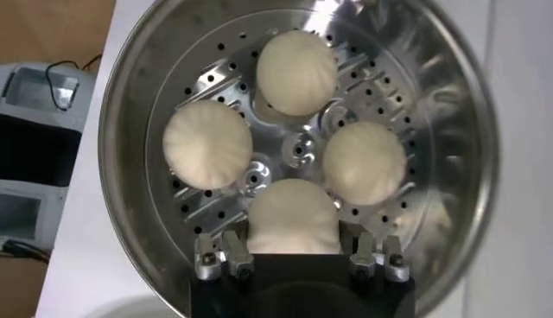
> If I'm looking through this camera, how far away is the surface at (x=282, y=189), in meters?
Around 0.229 meters.
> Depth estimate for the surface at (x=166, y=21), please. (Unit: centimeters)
20.8 centimeters from the camera.
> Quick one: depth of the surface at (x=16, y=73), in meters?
It's 0.890 meters away.
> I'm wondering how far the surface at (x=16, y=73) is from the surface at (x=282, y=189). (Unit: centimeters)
My estimate is 110.7 centimeters.
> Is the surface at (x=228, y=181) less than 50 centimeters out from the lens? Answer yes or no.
Yes
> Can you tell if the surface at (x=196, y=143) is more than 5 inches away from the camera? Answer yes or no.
Yes
